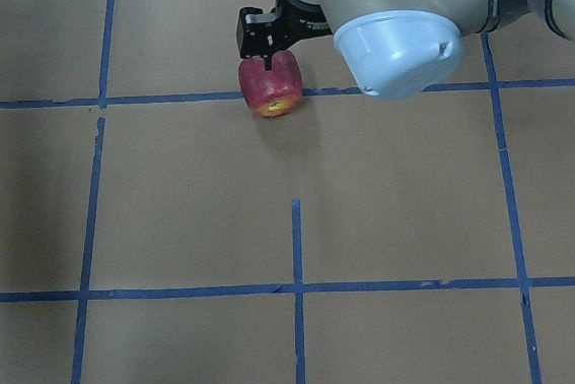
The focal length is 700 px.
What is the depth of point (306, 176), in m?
0.84
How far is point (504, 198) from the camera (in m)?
0.81
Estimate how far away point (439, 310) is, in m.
0.77
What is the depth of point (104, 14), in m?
0.94
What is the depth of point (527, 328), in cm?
75.5
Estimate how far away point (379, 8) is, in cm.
45.4
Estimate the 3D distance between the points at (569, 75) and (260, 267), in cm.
44.7
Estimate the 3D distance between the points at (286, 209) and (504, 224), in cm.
25.0
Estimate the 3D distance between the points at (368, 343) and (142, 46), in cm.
46.4
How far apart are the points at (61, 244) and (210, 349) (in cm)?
21.5
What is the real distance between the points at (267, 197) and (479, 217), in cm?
24.5
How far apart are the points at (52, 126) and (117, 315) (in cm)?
25.4
